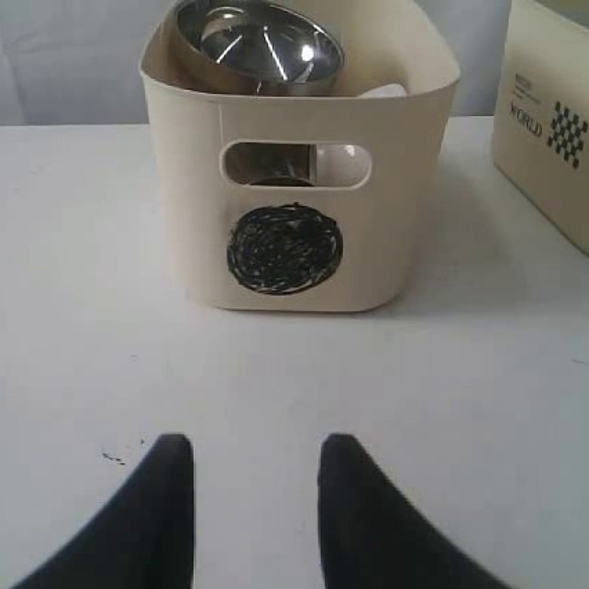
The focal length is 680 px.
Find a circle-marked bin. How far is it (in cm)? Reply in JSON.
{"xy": [322, 248], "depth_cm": 39.0}
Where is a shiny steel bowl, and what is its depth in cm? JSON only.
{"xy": [239, 47], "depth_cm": 48.2}
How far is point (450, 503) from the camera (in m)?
0.312
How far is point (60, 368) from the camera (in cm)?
38.7
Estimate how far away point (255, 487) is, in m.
0.318
